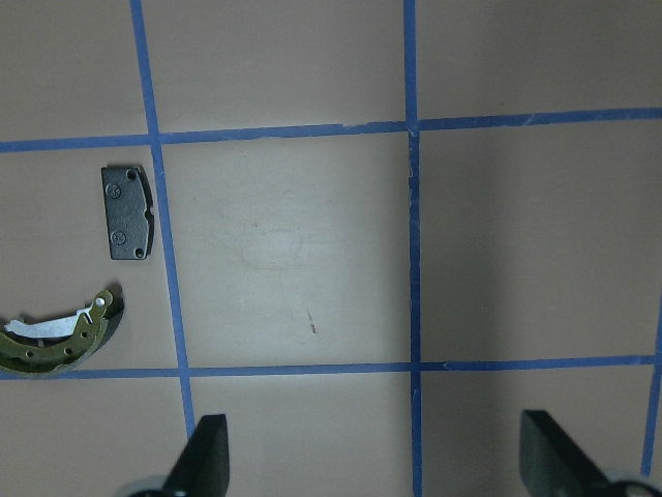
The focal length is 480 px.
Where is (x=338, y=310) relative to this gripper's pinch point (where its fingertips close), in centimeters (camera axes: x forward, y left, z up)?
(31.8, 0.7, -0.2)

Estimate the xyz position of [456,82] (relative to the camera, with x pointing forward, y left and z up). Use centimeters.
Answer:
(42.5, -10.9, 14.9)

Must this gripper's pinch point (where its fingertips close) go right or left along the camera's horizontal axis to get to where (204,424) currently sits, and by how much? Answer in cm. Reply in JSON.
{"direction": "left", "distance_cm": 4.9}

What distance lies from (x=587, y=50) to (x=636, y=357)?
0.979ft

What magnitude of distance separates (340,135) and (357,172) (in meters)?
0.037

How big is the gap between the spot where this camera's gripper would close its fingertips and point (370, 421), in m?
0.368

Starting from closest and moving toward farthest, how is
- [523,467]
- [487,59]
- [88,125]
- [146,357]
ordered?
[523,467]
[487,59]
[88,125]
[146,357]

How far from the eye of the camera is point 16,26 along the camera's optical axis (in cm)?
43.0

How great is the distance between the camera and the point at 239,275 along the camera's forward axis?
0.475 m

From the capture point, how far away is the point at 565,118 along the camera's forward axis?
428mm

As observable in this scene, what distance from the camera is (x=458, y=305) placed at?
47.2cm

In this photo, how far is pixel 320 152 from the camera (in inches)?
17.48

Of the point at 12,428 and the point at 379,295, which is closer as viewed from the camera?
the point at 379,295

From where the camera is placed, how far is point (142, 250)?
1.523 feet

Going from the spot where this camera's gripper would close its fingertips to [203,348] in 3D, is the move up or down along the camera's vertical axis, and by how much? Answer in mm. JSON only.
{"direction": "down", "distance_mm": 43}

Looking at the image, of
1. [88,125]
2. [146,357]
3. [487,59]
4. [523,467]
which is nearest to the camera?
[523,467]

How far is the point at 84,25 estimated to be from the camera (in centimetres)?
42.7

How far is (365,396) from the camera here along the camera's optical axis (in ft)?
1.636

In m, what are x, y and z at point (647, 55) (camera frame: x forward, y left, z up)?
(0.412, -0.271, 0.169)

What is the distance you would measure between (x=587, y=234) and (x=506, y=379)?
0.163 metres

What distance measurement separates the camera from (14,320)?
0.488 m

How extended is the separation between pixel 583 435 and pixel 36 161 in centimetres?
61.3

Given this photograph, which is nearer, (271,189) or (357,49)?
(357,49)

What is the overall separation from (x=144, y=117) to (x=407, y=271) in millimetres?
286

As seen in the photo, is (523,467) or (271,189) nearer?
(523,467)

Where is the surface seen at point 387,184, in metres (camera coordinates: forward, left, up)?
(0.448, -0.050, 0.061)

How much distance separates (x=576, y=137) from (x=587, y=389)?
25.2 cm
